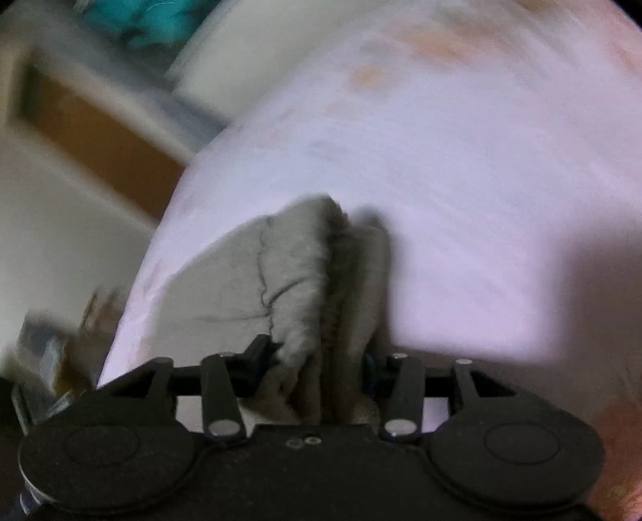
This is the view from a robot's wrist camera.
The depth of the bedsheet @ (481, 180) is 15.7 centimetres.
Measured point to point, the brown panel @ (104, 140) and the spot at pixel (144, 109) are 48.5 centimetres apart.
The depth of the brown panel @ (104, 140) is 158.1 centimetres.
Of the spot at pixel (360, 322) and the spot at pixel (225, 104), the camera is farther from the spot at pixel (225, 104).
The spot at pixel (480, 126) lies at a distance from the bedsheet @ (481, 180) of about 5.6 centimetres.
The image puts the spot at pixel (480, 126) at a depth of 17.4 centimetres.
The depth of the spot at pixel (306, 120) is 45.6 centimetres.
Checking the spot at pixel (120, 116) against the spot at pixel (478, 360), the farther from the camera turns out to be the spot at pixel (120, 116).
